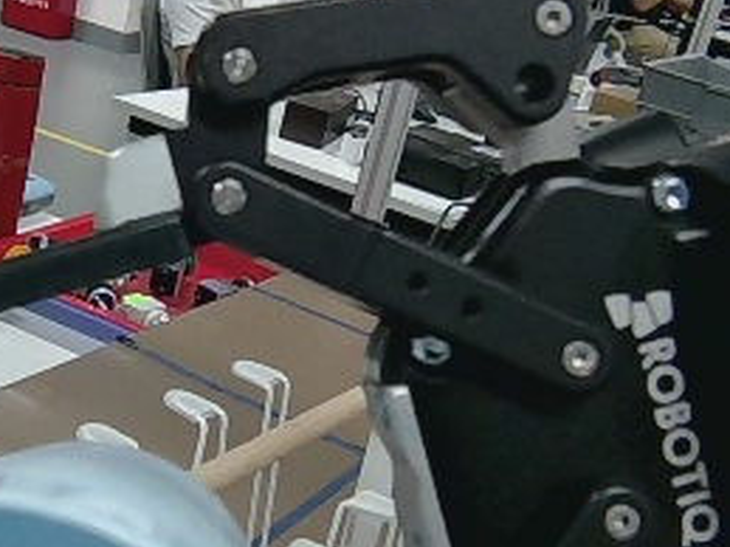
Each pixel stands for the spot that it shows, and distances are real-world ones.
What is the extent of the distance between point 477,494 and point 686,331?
41mm

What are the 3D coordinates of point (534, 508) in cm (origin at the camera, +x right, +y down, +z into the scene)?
(2.6, 3.6, 20.4)

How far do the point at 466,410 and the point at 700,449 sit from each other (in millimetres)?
37

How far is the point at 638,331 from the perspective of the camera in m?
0.205

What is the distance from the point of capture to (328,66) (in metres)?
0.195

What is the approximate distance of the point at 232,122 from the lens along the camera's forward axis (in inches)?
7.67

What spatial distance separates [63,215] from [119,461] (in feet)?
4.535

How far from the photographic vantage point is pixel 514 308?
195 millimetres

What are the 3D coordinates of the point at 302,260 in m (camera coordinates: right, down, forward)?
(-0.009, -0.002, 0.191)

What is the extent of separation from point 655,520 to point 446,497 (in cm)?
3.1

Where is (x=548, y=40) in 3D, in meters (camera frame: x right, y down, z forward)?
(0.027, -0.035, 0.205)

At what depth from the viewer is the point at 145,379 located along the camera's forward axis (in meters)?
1.009

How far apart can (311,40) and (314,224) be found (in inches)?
1.07

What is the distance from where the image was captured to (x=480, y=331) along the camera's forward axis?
19.4 centimetres

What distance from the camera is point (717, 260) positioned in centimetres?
20.3

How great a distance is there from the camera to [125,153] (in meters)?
0.196

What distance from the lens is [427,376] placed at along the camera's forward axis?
0.655 feet
